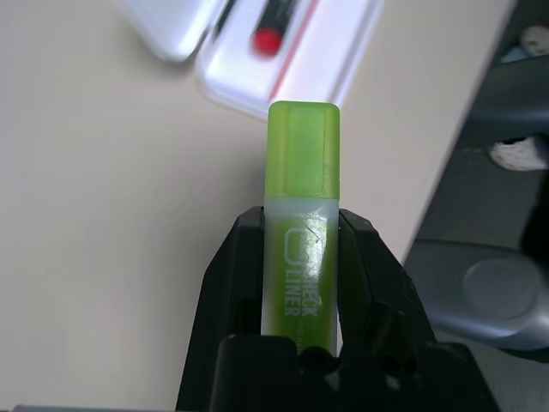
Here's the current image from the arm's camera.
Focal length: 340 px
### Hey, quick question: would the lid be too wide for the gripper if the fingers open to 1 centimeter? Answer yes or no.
Yes

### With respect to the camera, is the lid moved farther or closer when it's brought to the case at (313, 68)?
Farther

